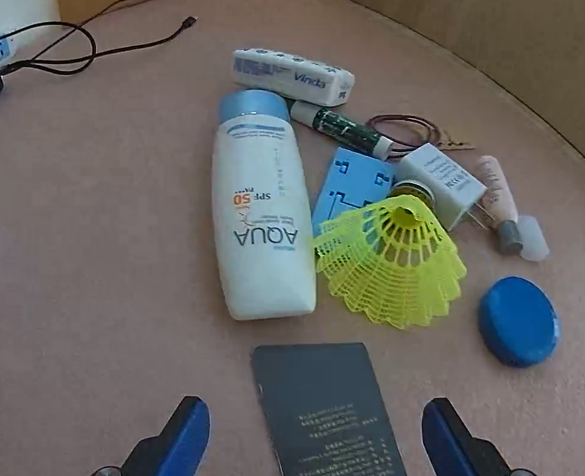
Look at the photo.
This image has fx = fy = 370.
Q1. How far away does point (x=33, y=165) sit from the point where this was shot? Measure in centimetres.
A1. about 21.2 cm

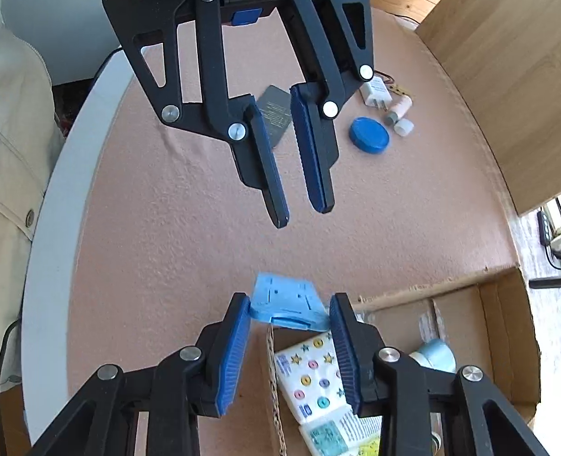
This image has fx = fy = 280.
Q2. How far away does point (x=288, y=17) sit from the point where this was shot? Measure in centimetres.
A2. about 10.2 cm

